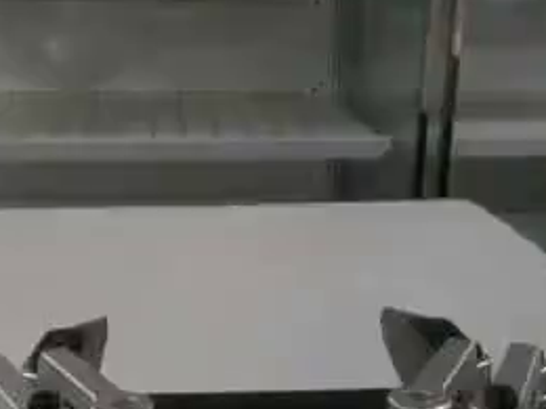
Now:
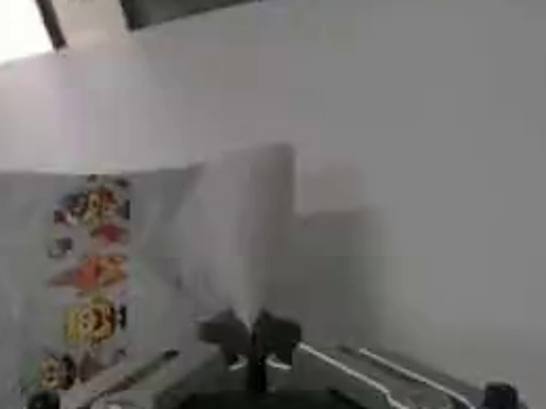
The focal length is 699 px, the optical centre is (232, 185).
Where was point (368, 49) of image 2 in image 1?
[56, 271]
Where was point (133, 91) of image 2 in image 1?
out of view
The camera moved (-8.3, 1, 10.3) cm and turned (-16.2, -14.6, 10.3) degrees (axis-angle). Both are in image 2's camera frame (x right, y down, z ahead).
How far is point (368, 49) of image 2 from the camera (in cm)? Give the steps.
Same point in image 1: (56, 271)
Lens distortion: small
Corrected for the turn = (56, 271) rotated by (16.2, 14.6, -10.3) degrees = (238, 86)
Parallax in x = 238 - 368 = -130 px
Pixels from centre = 238 - 232 = 6 px
Depth = (focal length * move right - pixels from centre * move ahead) / parallax = (699 * (-8.3) - 6 * 10.3) / (-130) = (-5801.7 - 61.8) / (-130) = -5863.5 / (-130) = 45.1 cm
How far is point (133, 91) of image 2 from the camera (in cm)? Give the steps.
Same point in image 1: out of view, so can't triangulate
Estimated depth ≈ 48.8 cm
